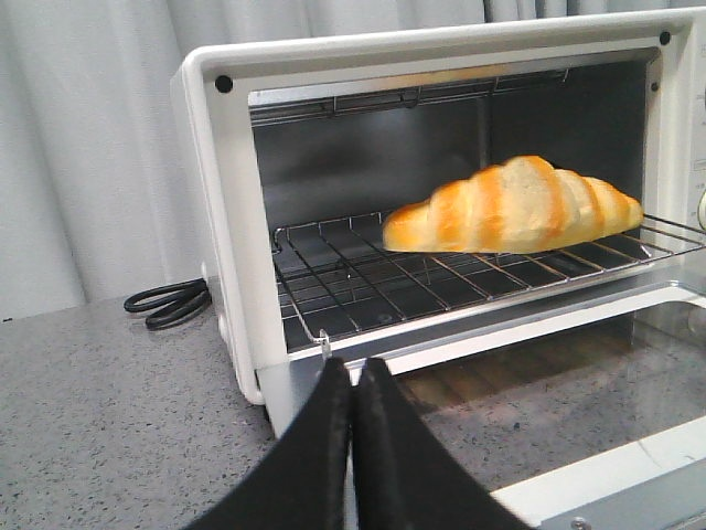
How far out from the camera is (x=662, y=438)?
0.223 m

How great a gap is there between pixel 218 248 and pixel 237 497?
0.206 meters

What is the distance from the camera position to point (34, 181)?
1.700 feet

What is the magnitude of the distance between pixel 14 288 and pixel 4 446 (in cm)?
24.9

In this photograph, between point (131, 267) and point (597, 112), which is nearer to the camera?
point (597, 112)

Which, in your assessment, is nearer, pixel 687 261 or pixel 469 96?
pixel 687 261

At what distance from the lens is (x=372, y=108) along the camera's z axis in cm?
40.2

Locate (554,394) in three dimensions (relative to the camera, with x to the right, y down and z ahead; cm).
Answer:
(11.3, 8.5, 30.7)

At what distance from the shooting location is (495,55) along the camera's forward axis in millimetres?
299

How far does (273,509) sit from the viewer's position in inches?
2.47

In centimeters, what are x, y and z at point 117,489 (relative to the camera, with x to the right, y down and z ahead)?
(-11.9, 12.4, 27.7)

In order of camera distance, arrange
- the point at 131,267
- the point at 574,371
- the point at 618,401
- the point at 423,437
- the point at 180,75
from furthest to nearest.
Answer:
the point at 131,267 → the point at 574,371 → the point at 618,401 → the point at 180,75 → the point at 423,437

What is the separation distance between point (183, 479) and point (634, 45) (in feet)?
1.150

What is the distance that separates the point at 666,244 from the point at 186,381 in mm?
336

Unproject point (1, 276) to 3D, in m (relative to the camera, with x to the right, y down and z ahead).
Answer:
(-0.336, 0.032, 0.524)

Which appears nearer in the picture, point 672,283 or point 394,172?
point 672,283

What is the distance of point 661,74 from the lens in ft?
1.123

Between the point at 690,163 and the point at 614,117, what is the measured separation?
0.197 feet

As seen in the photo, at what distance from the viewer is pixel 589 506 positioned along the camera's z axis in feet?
0.641

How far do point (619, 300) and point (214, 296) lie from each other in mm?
266

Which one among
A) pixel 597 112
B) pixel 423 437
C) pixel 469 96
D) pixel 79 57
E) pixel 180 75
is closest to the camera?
pixel 423 437

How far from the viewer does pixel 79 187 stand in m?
0.541

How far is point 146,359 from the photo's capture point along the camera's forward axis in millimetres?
419
